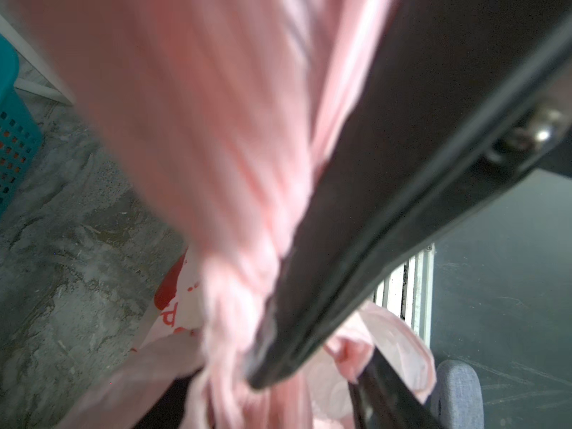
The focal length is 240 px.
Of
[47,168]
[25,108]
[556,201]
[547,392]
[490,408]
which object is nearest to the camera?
[25,108]

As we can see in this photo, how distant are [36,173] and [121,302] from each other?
162mm

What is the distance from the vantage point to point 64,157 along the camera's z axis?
0.273 meters

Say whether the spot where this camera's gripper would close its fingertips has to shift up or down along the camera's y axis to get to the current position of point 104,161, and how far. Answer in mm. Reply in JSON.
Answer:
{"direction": "up", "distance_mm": 104}

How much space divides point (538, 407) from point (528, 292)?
15.1 centimetres

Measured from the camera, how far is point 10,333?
0.239 m

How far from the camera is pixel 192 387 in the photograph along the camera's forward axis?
66 millimetres

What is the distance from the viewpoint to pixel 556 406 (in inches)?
14.61

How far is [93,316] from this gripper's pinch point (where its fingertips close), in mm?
261

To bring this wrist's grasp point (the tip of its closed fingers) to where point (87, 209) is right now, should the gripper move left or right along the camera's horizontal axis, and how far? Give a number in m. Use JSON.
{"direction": "left", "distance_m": 0.222}

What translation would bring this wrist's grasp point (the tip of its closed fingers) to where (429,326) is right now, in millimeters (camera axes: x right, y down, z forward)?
(201, 101, 246)

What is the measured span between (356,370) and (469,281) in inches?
15.61

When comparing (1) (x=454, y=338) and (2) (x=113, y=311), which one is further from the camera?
(1) (x=454, y=338)

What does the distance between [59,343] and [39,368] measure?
0.023m

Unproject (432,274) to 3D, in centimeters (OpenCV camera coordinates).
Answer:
(21.7, 8.2, 35.9)

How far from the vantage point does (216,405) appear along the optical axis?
0.064 metres

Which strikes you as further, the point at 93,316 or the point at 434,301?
the point at 434,301

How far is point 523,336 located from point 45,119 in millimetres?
713

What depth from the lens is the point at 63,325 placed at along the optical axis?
9.82 inches

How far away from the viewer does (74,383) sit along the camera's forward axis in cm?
24.5

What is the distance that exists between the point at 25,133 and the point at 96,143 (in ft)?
0.192

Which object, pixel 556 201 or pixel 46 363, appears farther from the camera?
pixel 556 201

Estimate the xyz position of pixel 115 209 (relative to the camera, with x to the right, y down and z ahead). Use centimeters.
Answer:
(-19.5, -0.6, 27.7)

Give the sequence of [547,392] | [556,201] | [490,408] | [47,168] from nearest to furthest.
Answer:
[47,168] → [490,408] → [547,392] → [556,201]

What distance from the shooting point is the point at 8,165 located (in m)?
0.229

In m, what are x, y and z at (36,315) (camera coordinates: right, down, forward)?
(-0.247, 0.093, 0.246)

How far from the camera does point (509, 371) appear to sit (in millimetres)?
362
